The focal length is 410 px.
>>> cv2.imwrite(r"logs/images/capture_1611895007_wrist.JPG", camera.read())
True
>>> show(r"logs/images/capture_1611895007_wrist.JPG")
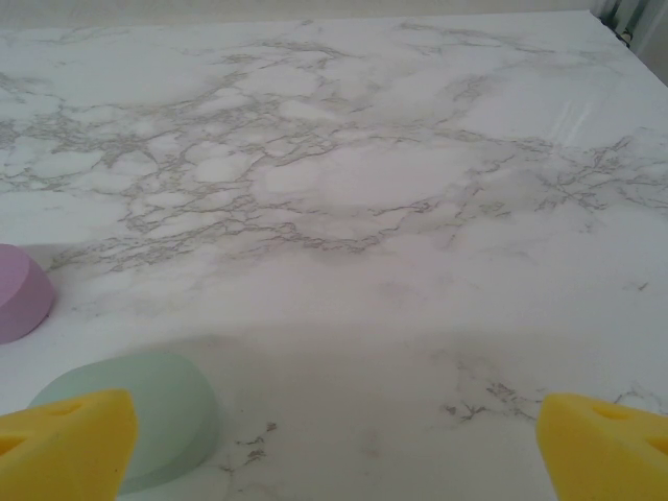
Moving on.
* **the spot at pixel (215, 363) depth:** 164 mm.
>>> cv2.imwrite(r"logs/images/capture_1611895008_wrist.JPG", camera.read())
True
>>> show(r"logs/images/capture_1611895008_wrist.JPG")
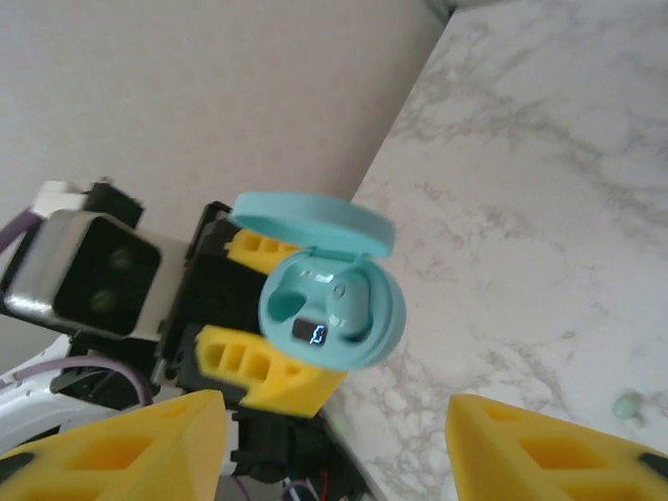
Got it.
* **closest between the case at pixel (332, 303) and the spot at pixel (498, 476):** The spot at pixel (498, 476).
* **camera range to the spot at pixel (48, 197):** 177 mm.
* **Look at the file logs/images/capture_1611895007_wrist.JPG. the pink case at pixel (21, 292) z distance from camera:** 161 mm.
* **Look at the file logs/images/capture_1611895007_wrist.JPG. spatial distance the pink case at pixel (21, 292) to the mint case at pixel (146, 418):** 81 mm.
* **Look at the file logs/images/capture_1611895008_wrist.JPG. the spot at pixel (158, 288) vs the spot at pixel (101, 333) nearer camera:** The spot at pixel (101, 333).
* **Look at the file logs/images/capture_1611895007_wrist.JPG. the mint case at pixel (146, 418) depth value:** 128 mm.
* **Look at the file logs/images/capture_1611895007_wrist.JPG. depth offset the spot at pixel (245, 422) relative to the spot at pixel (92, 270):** -43 mm.
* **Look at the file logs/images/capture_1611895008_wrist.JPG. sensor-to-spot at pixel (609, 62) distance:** 477 mm.
